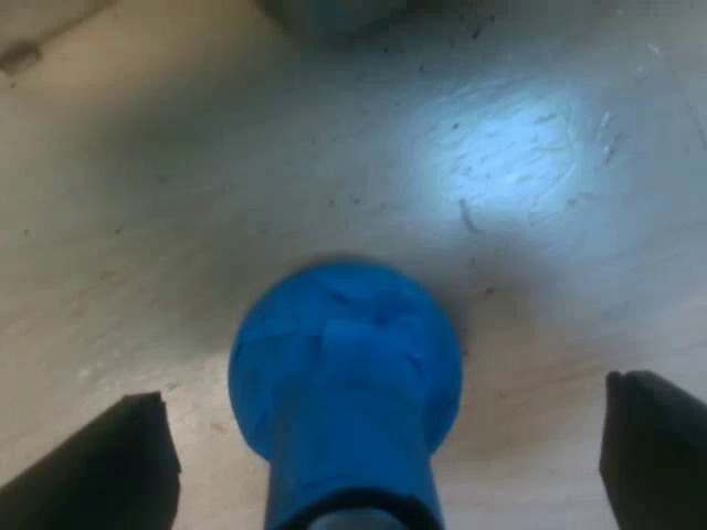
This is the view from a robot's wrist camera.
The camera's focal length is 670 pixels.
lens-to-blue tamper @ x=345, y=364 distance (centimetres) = 11.8
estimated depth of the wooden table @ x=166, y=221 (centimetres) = 14.1
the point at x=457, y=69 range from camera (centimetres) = 13.5
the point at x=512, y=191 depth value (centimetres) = 14.2
